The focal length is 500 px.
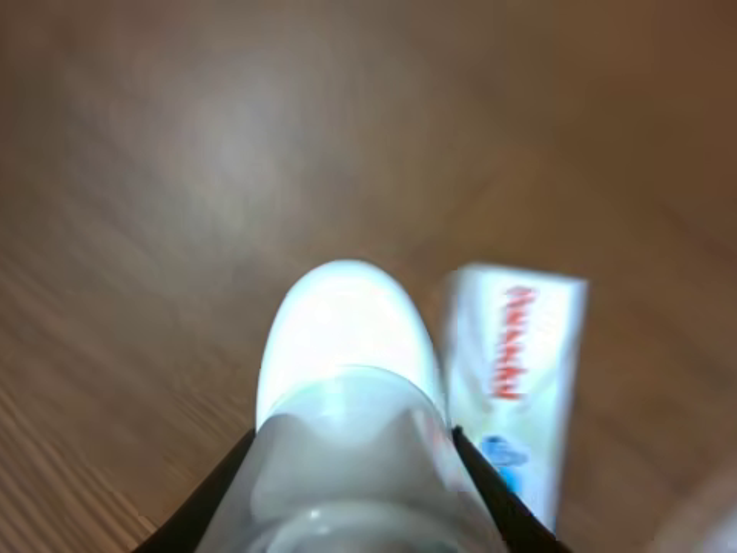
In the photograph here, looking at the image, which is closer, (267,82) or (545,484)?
(545,484)

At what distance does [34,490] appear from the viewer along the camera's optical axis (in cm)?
22.3

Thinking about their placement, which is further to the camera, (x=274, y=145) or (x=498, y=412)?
(x=274, y=145)

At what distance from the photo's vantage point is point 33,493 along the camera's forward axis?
0.732 feet

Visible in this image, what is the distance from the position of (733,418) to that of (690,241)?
0.09 meters

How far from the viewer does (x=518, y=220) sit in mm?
239

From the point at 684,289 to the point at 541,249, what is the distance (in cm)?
7.1

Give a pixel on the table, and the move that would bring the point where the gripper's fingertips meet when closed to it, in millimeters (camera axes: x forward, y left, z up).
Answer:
(682, 338), offset (140, -150, 5)

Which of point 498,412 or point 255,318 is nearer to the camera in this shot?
point 498,412

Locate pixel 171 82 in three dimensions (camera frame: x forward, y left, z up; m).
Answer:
(0.242, 0.097, 0.095)

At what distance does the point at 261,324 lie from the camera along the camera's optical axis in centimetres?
23.2

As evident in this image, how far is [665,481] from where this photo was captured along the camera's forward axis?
22.9 centimetres

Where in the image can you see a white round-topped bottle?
[347, 346]

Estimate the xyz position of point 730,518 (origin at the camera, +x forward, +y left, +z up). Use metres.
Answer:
(0.228, -0.166, -0.111)

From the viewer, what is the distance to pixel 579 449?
0.23 meters

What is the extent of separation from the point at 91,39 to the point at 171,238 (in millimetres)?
109

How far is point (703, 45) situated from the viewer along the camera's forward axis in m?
0.25

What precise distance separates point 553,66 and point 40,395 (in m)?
0.29

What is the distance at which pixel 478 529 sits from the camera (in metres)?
0.06
